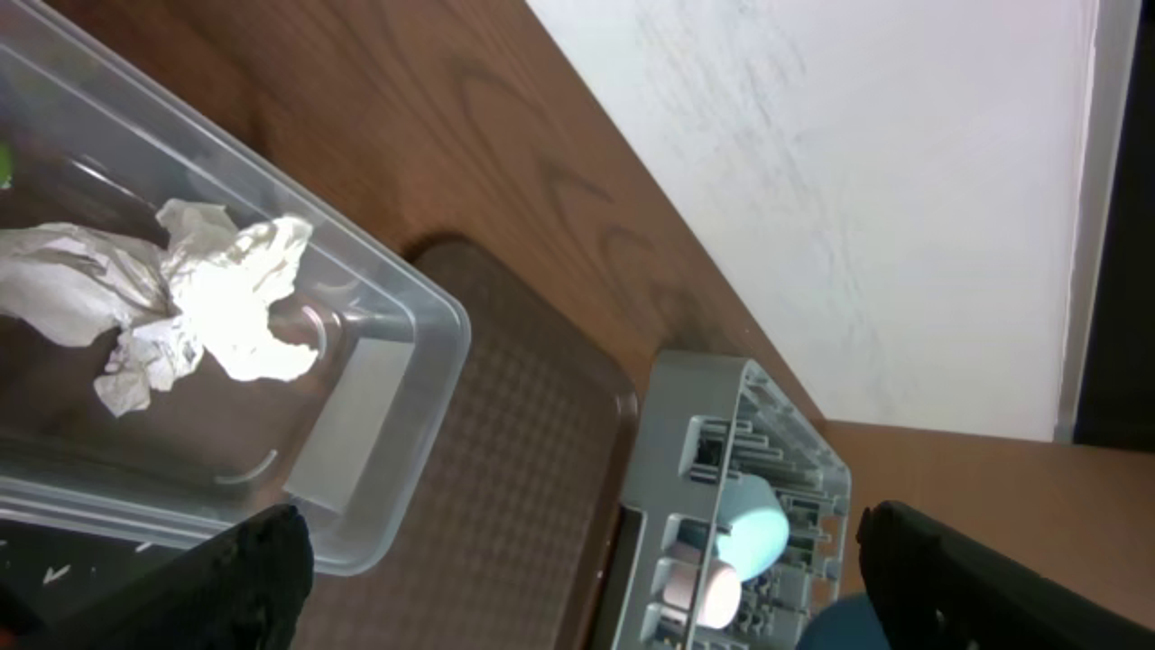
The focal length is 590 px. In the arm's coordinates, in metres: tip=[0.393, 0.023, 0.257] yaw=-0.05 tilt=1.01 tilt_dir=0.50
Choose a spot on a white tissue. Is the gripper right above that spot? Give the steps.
White tissue: pixel (91, 280)
Going straight down, the gripper lands at: (91, 399)
Offset right in the image ≈ -0.010 m
Offset up in the image ≈ 0.050 m
Image right, in the arm's axes = (cos(yaw), sin(yaw)) = (cos(-0.05), sin(-0.05)) = (0.999, -0.050)
Image up, in the arm's axes = (-sin(yaw), cos(yaw)) = (0.050, 0.999)
Move = offset right × image right + offset up × image up = -0.010 × (0.999, -0.050) + 0.050 × (0.050, 0.999) = (-0.007, 0.050) m
New position = tip + move = (0.393, 0.023) + (-0.007, 0.050) = (0.386, 0.073) m
Distance to move = √((-0.007)² + 0.050²) = 0.050 m
Lined up (within 0.02 m)? 0.050 ≥ 0.02, so no
